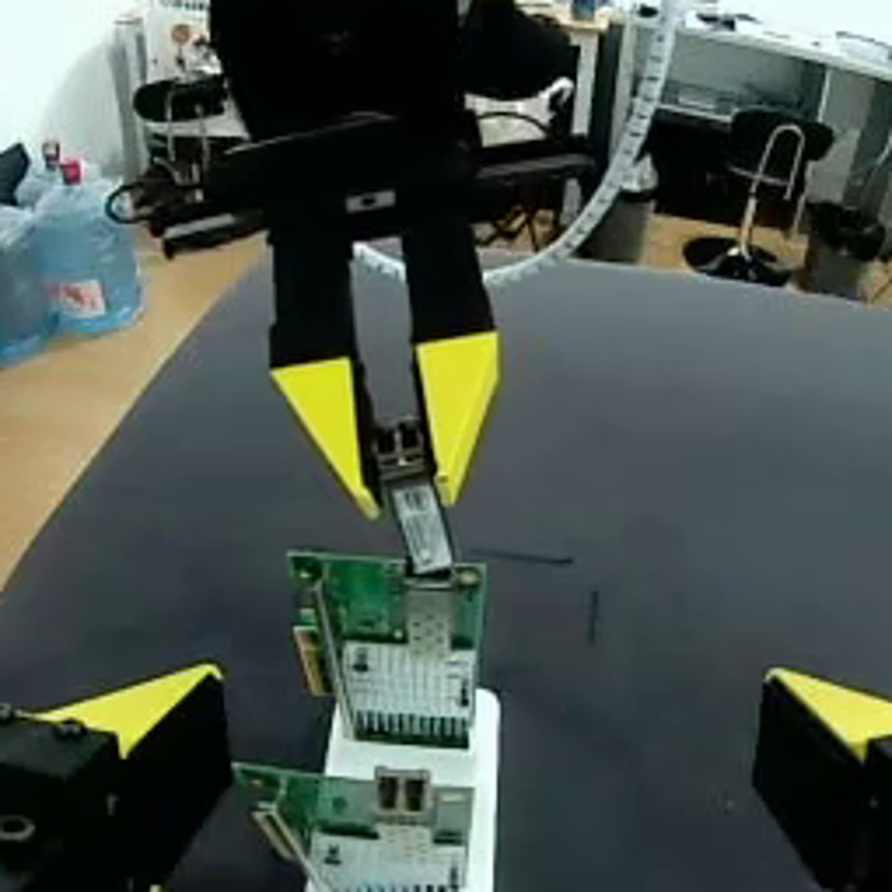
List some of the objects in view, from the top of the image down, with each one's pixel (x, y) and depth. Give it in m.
black stool: [771, 152]; 1.964 m
plastic water bottle: [85, 257]; 1.728 m
green circuit board: [397, 652]; 0.256 m

